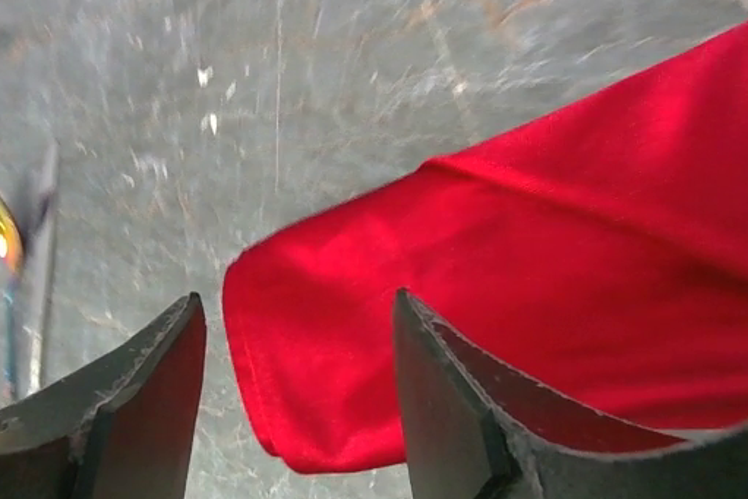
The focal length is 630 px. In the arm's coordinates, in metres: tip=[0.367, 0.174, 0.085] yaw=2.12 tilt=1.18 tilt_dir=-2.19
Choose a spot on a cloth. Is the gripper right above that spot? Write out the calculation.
Cloth: pixel (666, 245)
Where the gripper would land: (458, 309)
Offset right in the picture ≈ 0.066 m
Offset up in the picture ≈ 0.014 m
Picture right, in the arm's axes = (cos(yaw), sin(yaw)) = (cos(2.12), sin(2.12)) = (-0.522, 0.853)
Picture up, in the arm's axes = (-sin(yaw), cos(yaw)) = (-0.853, -0.522)
Move = offset right * picture right + offset up * picture up = 0.066 * (-0.522, 0.853) + 0.014 * (-0.853, -0.522) = (-0.046, 0.049) m
Goal = tip + move = (0.367, 0.174) + (-0.046, 0.049) = (0.321, 0.223) m
Length of the move = sqrt((-0.046)^2 + 0.049^2) = 0.067 m
Lined up (within 0.02 m)? 0.067 >= 0.02, so no
